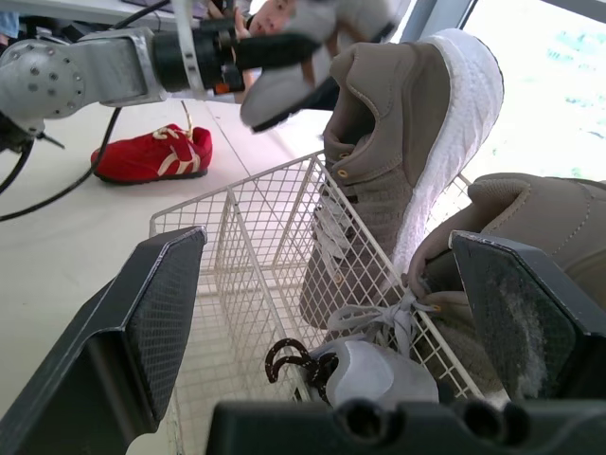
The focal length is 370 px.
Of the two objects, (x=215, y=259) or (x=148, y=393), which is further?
(x=215, y=259)

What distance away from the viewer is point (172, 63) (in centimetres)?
28.7

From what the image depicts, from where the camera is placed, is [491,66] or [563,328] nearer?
[563,328]

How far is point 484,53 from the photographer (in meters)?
0.24

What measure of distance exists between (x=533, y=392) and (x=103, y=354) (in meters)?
0.08

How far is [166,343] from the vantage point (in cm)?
7.3

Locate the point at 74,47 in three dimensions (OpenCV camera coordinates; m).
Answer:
(-0.170, -0.133, 0.269)

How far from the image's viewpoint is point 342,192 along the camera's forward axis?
28.3 cm

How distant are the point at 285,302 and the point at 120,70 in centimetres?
27.1

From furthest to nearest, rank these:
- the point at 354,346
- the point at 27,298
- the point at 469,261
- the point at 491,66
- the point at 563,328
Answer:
the point at 27,298
the point at 491,66
the point at 354,346
the point at 469,261
the point at 563,328

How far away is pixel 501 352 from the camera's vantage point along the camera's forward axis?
0.08m

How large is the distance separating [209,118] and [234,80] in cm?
46.1

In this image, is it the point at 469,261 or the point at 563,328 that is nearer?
the point at 563,328

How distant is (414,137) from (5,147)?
321mm

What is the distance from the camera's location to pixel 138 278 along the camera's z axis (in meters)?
0.07

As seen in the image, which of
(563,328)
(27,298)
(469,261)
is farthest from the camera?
(27,298)

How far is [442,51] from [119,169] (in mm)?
411

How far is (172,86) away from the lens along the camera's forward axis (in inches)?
11.86

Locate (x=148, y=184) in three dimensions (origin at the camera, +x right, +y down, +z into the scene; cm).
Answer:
(-22.2, -6.2, 52.1)

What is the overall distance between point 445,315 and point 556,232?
6.2 centimetres

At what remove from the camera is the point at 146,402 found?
0.216ft

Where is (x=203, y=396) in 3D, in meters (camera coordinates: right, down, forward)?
(-0.090, 0.149, 0.323)

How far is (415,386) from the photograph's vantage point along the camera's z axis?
6.57 inches
